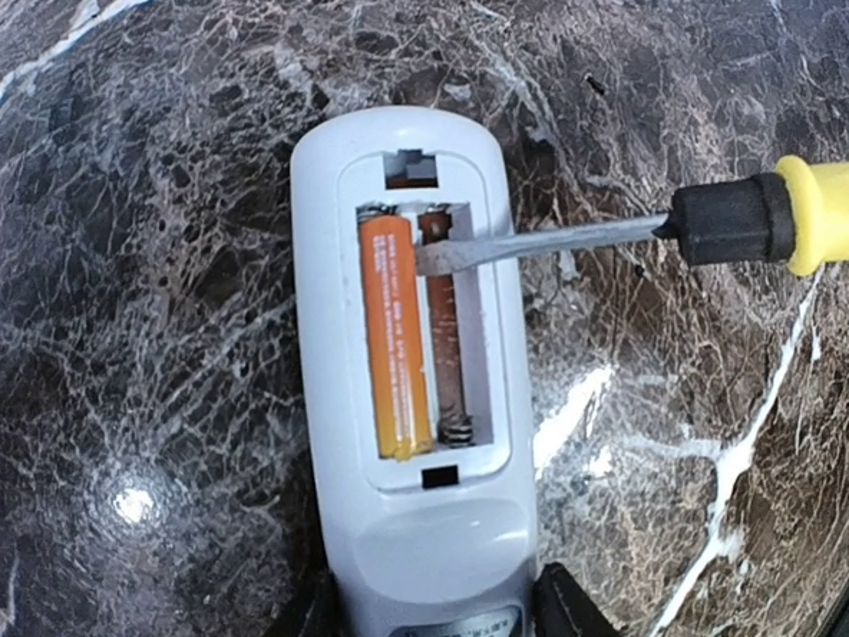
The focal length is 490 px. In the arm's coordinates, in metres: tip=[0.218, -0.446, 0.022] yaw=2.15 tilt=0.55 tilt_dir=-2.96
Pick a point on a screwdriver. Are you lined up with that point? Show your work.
Screwdriver: at (806, 215)
Where the gripper would land: (438, 590)
Error right in the image ≈ 0.045 m
Error up in the image ≈ 0.066 m
Image right, in the arm's axes = (cos(yaw), sin(yaw)) = (cos(2.15), sin(2.15)) = (-0.547, 0.837)
Image up, in the arm's axes = (-sin(yaw), cos(yaw)) = (-0.837, -0.547)
Move = error right · image right + error up · image up = 0.045 · (-0.547, 0.837) + 0.066 · (-0.837, -0.547) = (-0.080, 0.002) m
Target = tip + move = (0.218, -0.446) + (-0.080, 0.002) = (0.138, -0.444) m
Length of the move = √((-0.080)² + 0.002²) = 0.080 m
Lined up (within 0.02 m)? 0.080 ≥ 0.02, so no
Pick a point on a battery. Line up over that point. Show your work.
Battery: at (386, 234)
Where the gripper would land: (438, 590)
Error right in the image ≈ -0.010 m
Error up in the image ≈ 0.070 m
Image right, in the arm's axes = (cos(yaw), sin(yaw)) = (cos(2.15), sin(2.15)) = (-0.547, 0.837)
Image up, in the arm's axes = (-sin(yaw), cos(yaw)) = (-0.837, -0.547)
Move = error right · image right + error up · image up = -0.010 · (-0.547, 0.837) + 0.070 · (-0.837, -0.547) = (-0.053, -0.047) m
Target = tip + move = (0.218, -0.446) + (-0.053, -0.047) = (0.165, -0.493) m
Length of the move = √((-0.053)² + (-0.047)²) = 0.071 m
Lined up already (within 0.02 m)? 0.071 ≥ 0.02, so no
